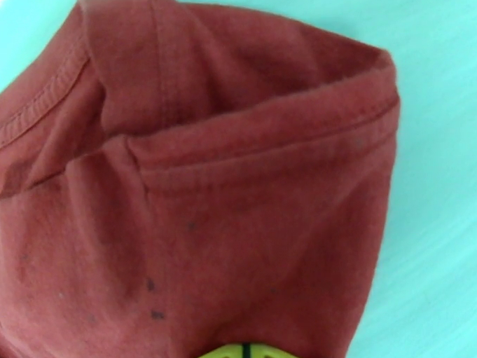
Q: The shirt at [218, 203]: how far in front of the fingers, along the direction the hand points, in millimetres?
A: 10mm
Q: What left-right and up-down translation of the end effector aligns it with the shirt at [218, 203], leaving depth alone, in millimetres?
A: 11mm left, then 51mm up
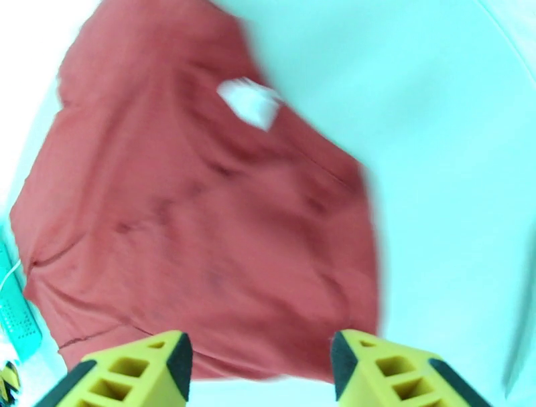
Q: The dark red shirt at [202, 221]: how far in front of the fingers, along the direction the hand points, in millimetres?
A: 123mm
Q: What left-right and up-down translation of the end effector aligns it with the white label, leaving depth alone, in millimetres?
A: 15mm left, then 63mm up
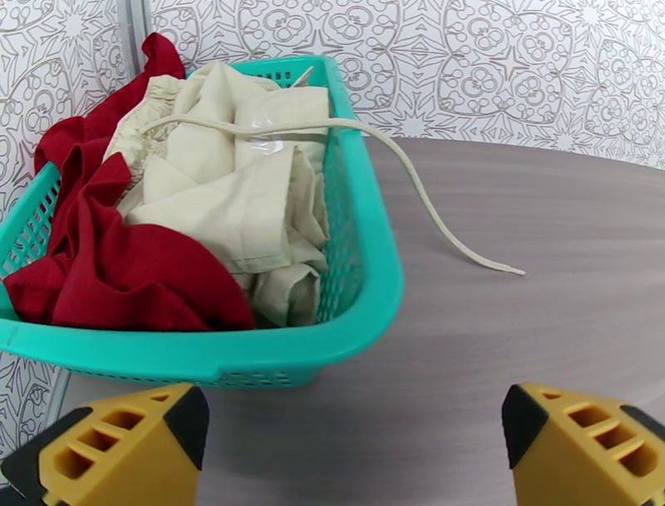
Q: The cream garment at [241, 190]: how far in front of the fingers, along the direction the hand points, in millimetres?
A: 124mm
Q: What left-right and up-down translation of the end effector aligns it with the dark red shirt at [125, 267], leaving depth alone, in millimetres?
A: 100mm left, then 15mm up
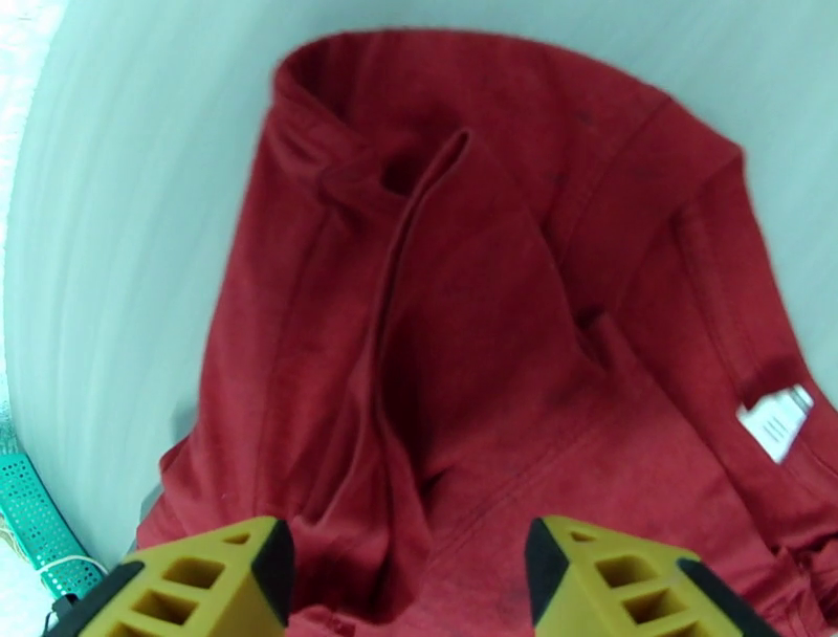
Q: The white label at [774, 421]: how far in front of the fingers, along the direction the hand points, in millimetres?
A: 12mm
Q: What left-right and up-down translation of the end effector aligns it with the white label at [774, 421], leaving depth alone, in millimetres?
A: 102mm right, then 17mm up
